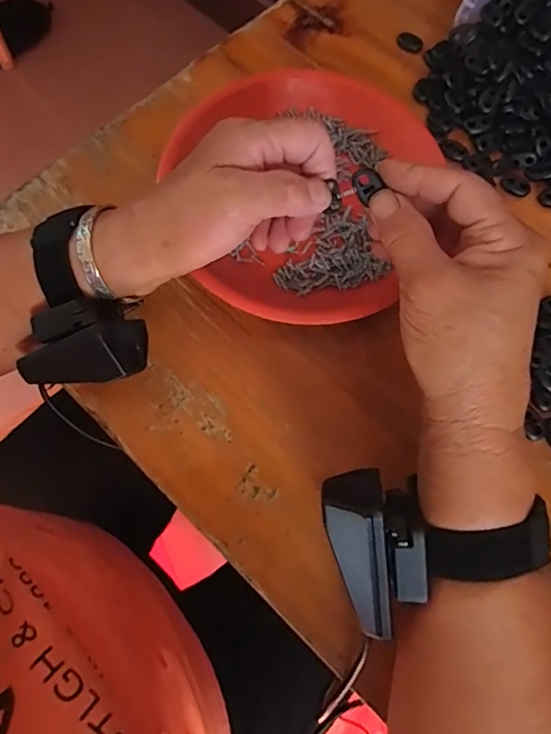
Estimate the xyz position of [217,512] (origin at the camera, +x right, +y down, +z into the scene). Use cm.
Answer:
(-3.4, 8.2, 30.9)

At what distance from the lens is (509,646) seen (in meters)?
0.219

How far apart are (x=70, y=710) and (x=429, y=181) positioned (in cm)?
28.0

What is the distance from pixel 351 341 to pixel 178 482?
0.137 meters

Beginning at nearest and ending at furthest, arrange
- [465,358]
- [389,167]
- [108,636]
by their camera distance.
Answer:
[465,358] → [389,167] → [108,636]

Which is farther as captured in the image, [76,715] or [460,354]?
[76,715]

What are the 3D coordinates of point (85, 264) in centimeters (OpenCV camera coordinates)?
(-9.5, -5.3, 24.8)

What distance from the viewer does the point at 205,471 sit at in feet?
1.025

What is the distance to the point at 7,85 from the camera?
1.280 metres

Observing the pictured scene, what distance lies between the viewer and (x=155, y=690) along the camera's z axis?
31.5 cm

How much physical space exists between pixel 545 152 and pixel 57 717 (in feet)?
1.455

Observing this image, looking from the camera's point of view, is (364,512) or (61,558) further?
(61,558)

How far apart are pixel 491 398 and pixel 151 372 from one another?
20.1cm

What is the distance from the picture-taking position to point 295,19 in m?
0.394

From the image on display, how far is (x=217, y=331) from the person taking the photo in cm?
33.2

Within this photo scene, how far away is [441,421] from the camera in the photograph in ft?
0.746

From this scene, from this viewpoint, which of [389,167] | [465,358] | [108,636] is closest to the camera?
[465,358]

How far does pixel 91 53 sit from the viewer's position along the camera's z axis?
54.26 inches

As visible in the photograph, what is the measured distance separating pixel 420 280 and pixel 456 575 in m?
0.127

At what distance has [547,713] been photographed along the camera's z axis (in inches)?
8.52

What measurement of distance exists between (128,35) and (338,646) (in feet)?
5.447

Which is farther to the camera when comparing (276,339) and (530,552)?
(276,339)

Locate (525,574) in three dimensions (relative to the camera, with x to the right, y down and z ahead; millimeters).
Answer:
(105, 85, 224)
